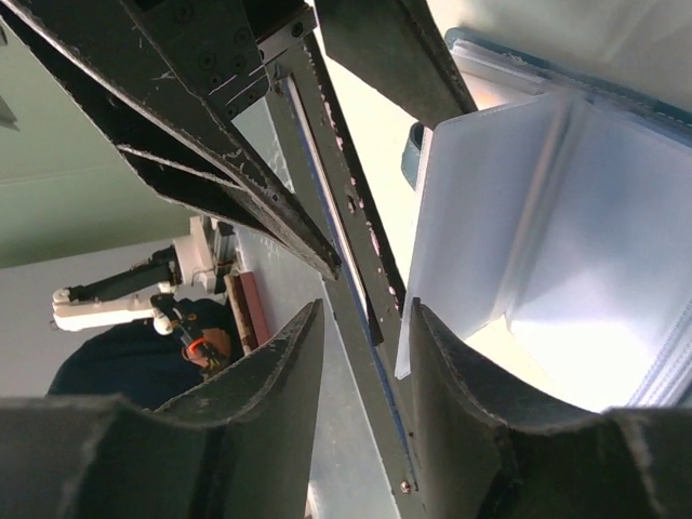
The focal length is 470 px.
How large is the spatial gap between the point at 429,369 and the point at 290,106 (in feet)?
1.14

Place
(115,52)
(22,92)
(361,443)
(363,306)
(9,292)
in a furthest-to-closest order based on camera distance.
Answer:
(9,292) → (22,92) → (361,443) → (363,306) → (115,52)

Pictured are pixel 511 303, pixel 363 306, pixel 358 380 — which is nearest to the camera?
pixel 511 303

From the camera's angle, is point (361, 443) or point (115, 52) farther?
point (361, 443)

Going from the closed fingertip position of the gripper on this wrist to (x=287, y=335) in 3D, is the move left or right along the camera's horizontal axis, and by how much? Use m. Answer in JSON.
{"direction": "left", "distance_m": 0.020}

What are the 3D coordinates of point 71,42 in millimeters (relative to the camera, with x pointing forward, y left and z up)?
(106, 61, 48)

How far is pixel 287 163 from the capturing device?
445 mm

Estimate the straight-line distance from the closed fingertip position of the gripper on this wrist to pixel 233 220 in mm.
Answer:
54

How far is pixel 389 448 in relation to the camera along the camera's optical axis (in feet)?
1.20

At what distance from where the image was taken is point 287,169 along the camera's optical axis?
0.45 m

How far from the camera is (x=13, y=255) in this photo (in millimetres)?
1910

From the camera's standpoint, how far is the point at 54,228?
72.26 inches

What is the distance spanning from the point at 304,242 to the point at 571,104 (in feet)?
0.31

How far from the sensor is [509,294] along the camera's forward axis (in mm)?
186

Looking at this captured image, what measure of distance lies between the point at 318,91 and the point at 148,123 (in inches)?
8.68

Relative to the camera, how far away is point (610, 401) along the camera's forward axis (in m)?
0.15

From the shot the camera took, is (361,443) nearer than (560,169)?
No

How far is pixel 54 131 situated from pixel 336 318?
54.52 inches

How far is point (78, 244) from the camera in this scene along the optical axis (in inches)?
78.20

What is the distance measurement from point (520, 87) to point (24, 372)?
2.12m

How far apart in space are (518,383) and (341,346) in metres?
0.34

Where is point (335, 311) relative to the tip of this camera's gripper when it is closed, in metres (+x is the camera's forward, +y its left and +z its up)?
(0.259, 0.015, -0.029)

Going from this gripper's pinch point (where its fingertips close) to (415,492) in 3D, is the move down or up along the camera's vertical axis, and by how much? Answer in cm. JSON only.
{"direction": "down", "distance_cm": 15.3}

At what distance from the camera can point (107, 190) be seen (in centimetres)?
173.4

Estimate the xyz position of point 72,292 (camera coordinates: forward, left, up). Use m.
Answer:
(0.946, 0.539, -0.065)

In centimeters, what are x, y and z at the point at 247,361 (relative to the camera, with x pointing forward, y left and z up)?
(9.6, 2.0, -2.1)

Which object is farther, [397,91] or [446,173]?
[397,91]
